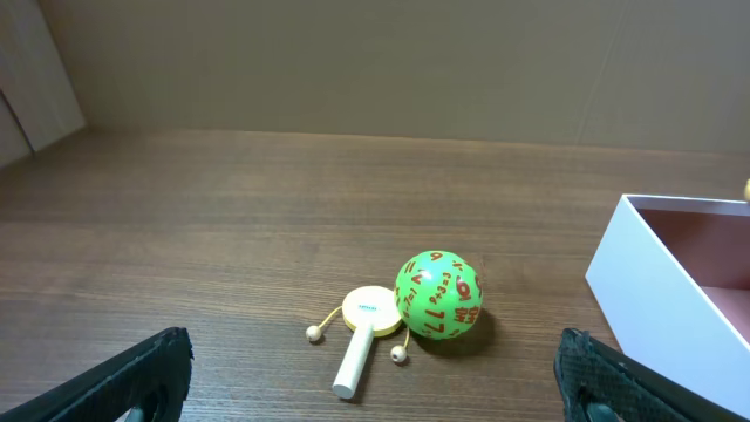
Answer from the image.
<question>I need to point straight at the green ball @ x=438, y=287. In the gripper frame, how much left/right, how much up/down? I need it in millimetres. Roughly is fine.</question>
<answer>44 to the right and 90 down</answer>
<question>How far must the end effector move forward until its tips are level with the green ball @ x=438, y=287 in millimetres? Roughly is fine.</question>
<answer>142</answer>
